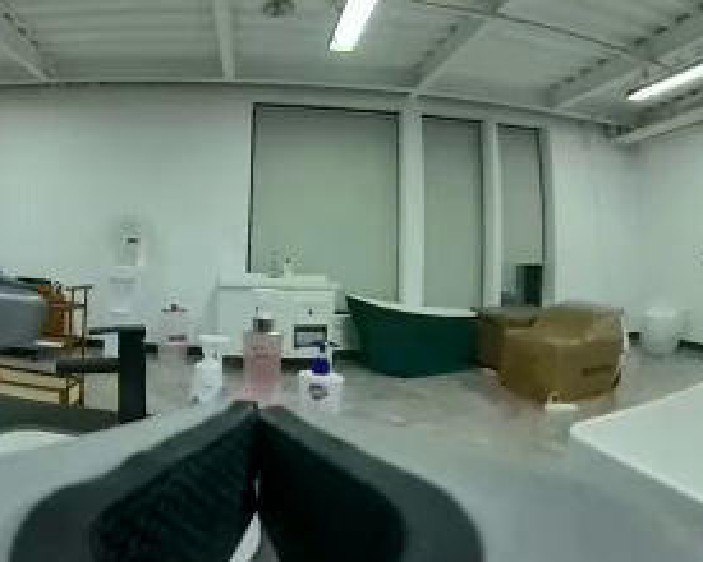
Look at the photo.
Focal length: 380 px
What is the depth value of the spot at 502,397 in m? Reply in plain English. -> I'd estimate 3.09 metres.
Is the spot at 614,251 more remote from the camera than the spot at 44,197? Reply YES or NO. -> YES
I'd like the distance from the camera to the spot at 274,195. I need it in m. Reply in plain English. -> It's 3.79 metres away.
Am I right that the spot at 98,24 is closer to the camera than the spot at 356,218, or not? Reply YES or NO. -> YES
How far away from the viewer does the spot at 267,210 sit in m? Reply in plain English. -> The camera is 3.78 metres from the spot at 267,210.
